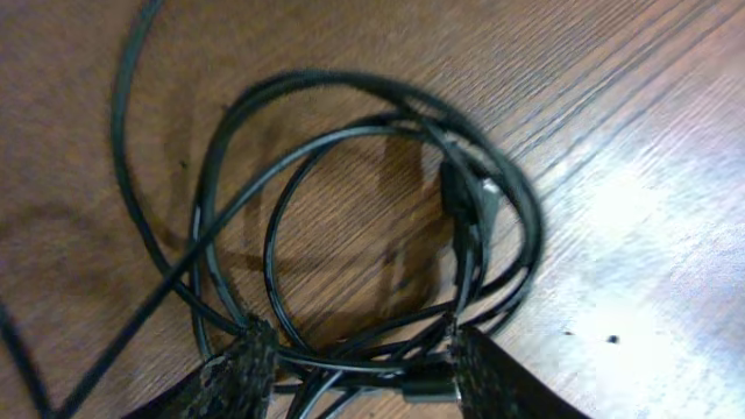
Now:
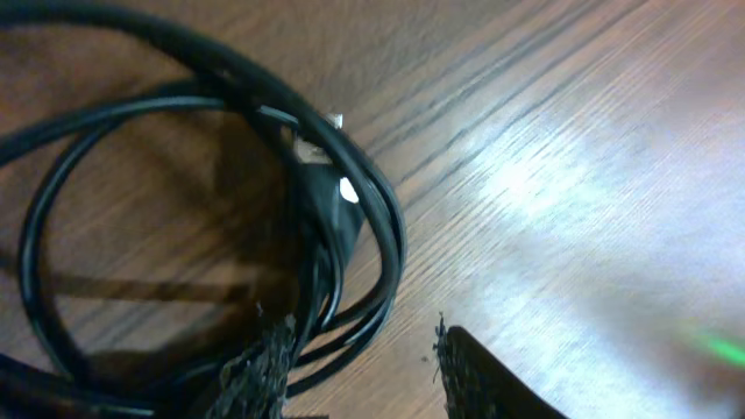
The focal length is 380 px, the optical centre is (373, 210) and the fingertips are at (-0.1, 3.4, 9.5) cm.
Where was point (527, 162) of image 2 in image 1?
[638, 161]
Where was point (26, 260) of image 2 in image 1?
[268, 257]
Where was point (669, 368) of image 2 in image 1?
out of view
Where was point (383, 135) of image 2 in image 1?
[518, 145]
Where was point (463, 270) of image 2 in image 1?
[593, 255]
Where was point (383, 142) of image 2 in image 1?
[518, 150]
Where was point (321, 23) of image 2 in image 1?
[469, 69]
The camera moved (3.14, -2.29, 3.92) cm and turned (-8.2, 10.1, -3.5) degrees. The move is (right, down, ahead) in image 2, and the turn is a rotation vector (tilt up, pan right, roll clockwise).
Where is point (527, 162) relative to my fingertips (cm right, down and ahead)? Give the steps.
Match in image 1: (638, 161)
Lens distortion: small
Without the rotation = (638, 161) rotated by (8.2, -10.1, 3.5) degrees = (557, 125)
Shift in y = 125 - 162 = -37 px
Pixels from centre = 125 - 210 = -85 px
Depth = (focal length × move down - pixels from centre × move ahead) / shift = (380 × (-2.29) - (-85) × 3.92) / (-37) = (-870.2 - (-333.2)) / (-37) = -537 / (-37) = 14.5 cm
Right of the camera = (x - centre x) × depth / focal length = (527 - 373) × 14.5 / 380 = 5.9 cm
Down from the camera = (y - centre y) × depth / focal length = (162 - 210) × 14.5 / 380 = -1.8 cm
From the fingertips = (right, down, depth) - fingertips = (5.9, -1.8, 14.5) - (-0.1, 3.4, 9.5) = (6.0, -5.2, 5.0) cm
If I closed now, would that point be between the fingertips? no
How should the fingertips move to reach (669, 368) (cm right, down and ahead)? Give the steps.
Match in image 1: out of view, so can't triangulate
Depth by eye ≈ 21.0 cm
Right of the camera ≈ 16.7 cm
Down from the camera ≈ 8.9 cm
From the fingertips = (right, down, depth) - fingertips = (16.7, 8.9, 21.0) - (-0.1, 3.4, 9.5) = (16.8, 5.5, 11.5) cm
If I closed now, would that point be between the fingertips? no
